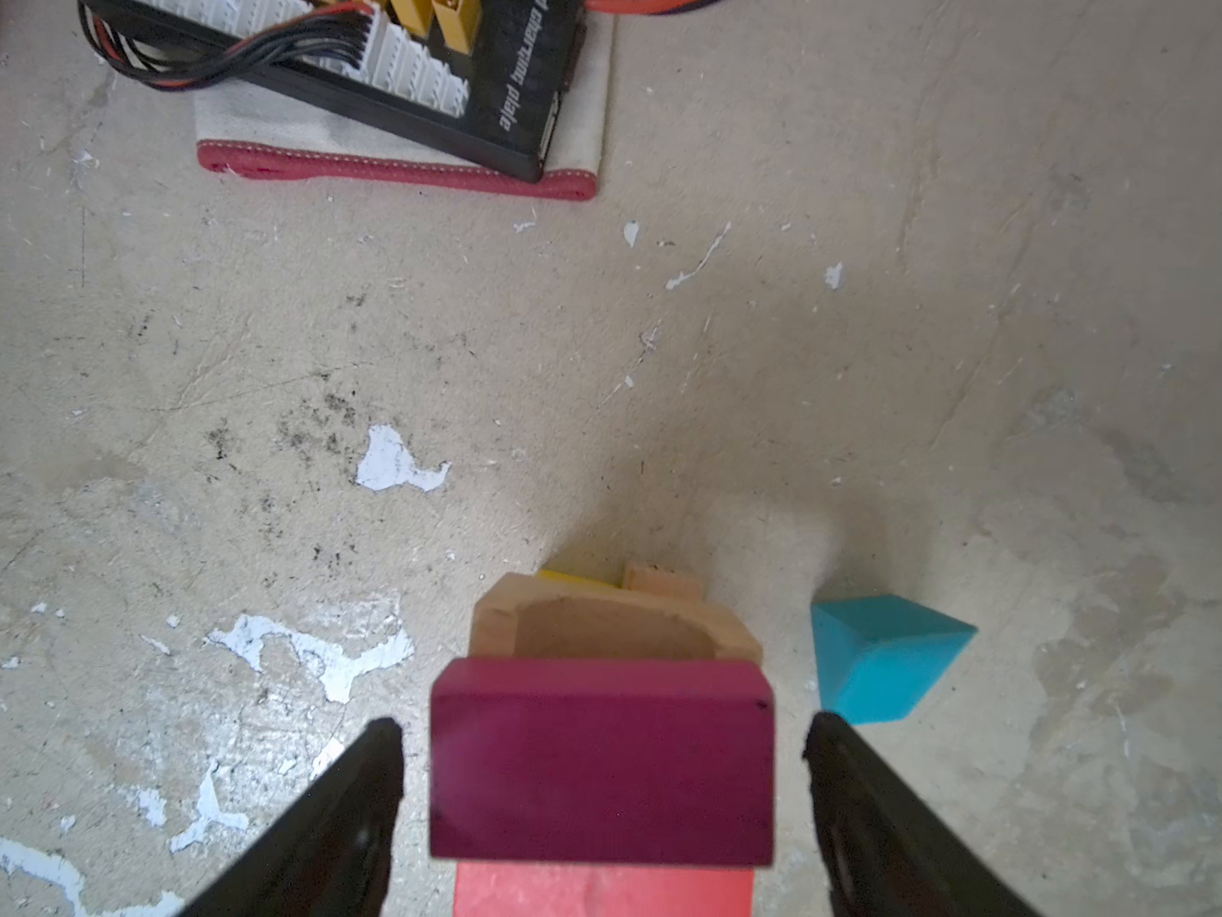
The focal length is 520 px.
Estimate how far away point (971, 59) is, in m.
0.181
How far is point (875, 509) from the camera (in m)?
0.179
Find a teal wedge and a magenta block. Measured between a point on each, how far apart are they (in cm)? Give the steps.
Teal wedge: at (880, 658), depth ≈ 14.3 cm
Magenta block: at (604, 765), depth ≈ 8.9 cm
Offset across the image ≈ 7.7 cm
Depth offset = 14.3 - 8.9 = 5.4 cm
Distance = sqrt(offset across the image^2 + depth offset^2) = sqrt(7.7^2 + 5.4^2) = 9.4 cm
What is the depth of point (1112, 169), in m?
0.181
